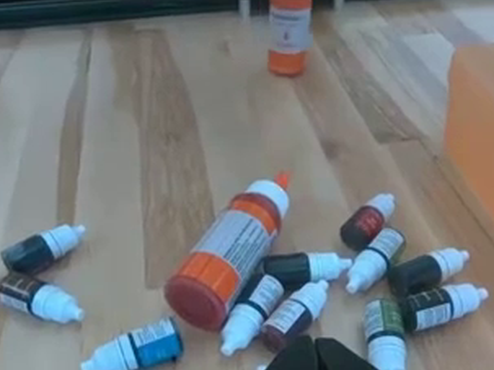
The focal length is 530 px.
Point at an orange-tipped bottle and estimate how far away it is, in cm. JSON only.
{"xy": [201, 292], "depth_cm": 26.0}
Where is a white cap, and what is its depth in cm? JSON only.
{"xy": [56, 305], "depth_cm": 27.3}
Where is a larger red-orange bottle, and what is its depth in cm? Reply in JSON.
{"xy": [291, 0], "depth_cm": 43.8}
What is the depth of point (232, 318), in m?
0.267
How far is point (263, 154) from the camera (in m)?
0.393
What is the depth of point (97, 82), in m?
0.475
